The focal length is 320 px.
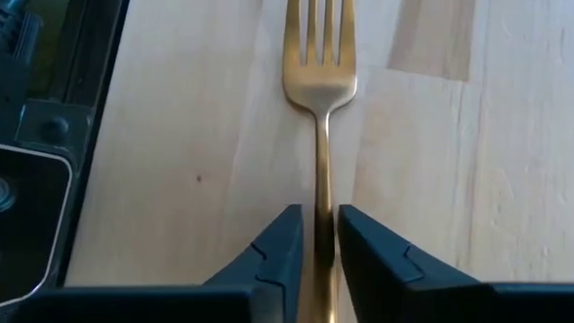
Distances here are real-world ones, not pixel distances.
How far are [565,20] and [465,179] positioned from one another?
6.9 centimetres

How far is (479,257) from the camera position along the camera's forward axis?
10.1 centimetres

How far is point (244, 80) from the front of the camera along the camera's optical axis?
108mm

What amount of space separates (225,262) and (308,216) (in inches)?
1.20

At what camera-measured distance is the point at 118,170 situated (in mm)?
105

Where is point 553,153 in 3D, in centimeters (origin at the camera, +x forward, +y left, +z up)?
(10.4, -9.1, 0.3)

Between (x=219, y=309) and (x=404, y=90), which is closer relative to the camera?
(x=219, y=309)

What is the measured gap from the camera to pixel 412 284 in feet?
0.188

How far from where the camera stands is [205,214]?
0.103m

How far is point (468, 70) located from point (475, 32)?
0.57 inches

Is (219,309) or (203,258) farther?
(203,258)

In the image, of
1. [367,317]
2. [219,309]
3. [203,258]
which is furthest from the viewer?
[203,258]

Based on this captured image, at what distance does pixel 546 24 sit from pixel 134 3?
14.6 cm

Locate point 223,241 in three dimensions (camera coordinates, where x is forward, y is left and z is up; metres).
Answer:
(0.102, 0.020, -0.026)

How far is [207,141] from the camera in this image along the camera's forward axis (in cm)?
10.6

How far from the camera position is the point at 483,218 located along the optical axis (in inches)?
4.02

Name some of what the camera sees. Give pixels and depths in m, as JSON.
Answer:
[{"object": "gold fork", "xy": [319, 75], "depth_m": 0.106}]

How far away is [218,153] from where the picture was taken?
4.14 inches
